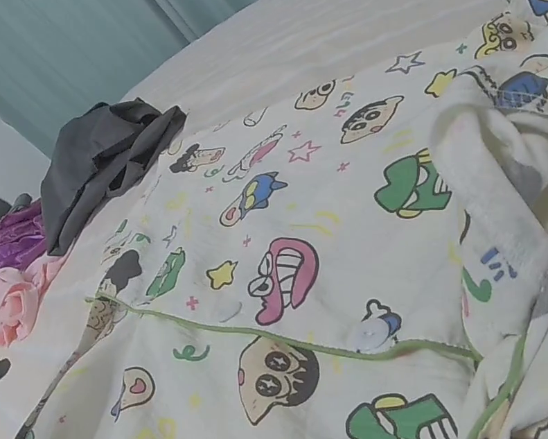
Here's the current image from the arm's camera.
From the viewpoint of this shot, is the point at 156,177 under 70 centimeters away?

Yes

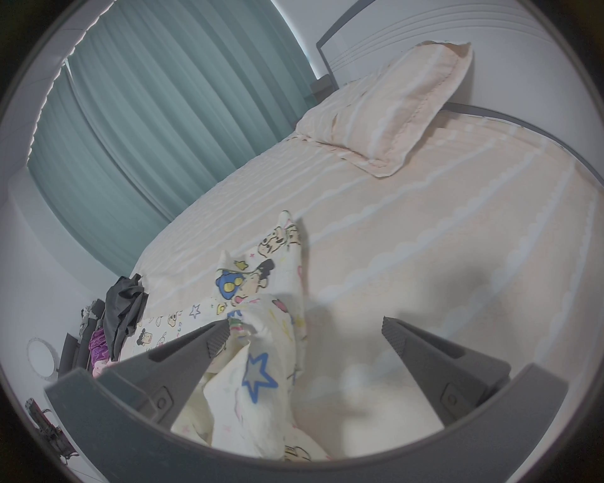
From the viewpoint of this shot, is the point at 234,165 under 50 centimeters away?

No

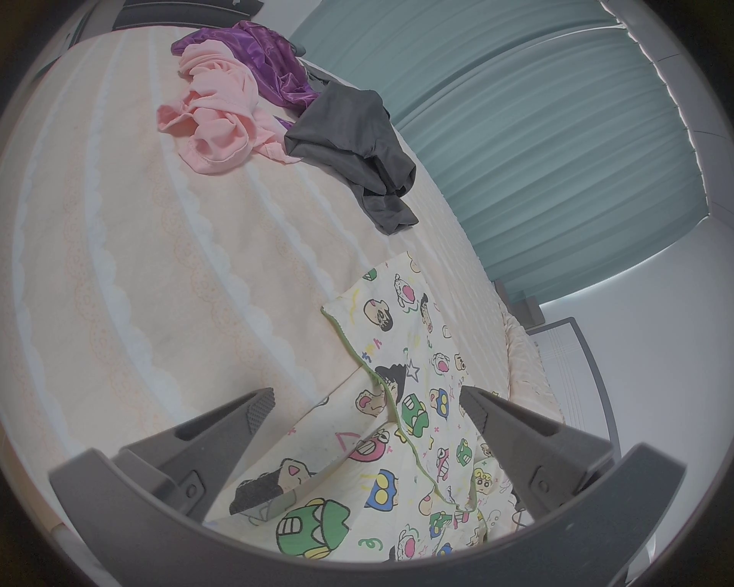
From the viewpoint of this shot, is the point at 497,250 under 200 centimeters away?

Yes

